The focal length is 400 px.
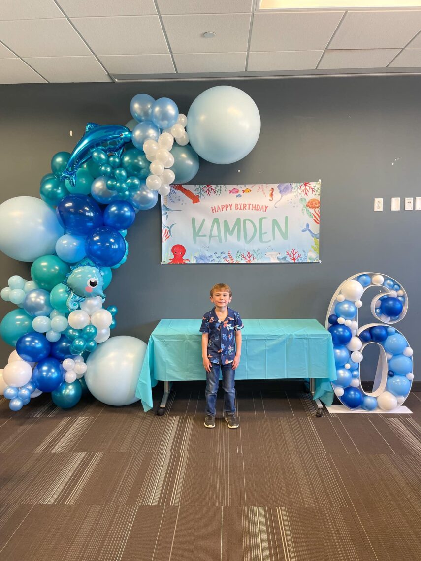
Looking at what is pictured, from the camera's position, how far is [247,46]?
272 centimetres

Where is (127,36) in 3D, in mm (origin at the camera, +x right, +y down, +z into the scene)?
(-531, -1570, 2574)

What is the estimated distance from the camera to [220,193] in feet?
11.0

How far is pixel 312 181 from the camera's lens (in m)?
3.37

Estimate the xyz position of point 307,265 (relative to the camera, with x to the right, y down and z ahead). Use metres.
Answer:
(0.83, -0.12, 3.42)

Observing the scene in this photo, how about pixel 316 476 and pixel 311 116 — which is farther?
pixel 311 116

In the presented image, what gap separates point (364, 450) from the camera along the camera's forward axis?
2.52 meters

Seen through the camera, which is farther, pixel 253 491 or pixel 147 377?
pixel 147 377

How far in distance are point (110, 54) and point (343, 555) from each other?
3243 millimetres

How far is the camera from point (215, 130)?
8.98 ft

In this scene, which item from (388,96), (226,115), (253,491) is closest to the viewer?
(253,491)

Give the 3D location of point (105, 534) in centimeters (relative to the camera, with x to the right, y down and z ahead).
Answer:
(-48, 116, 184)

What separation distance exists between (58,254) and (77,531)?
177cm

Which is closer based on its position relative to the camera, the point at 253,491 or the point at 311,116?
the point at 253,491

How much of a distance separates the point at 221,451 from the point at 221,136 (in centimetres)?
207

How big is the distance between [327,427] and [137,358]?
4.81 feet

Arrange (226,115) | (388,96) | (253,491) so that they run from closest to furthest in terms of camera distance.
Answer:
(253,491) < (226,115) < (388,96)

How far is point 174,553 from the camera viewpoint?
1.72 meters

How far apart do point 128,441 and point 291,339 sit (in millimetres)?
1348

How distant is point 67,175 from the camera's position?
9.48ft

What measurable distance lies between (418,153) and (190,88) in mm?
1967

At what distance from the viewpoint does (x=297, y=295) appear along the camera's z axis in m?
3.45

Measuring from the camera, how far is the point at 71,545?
178 cm
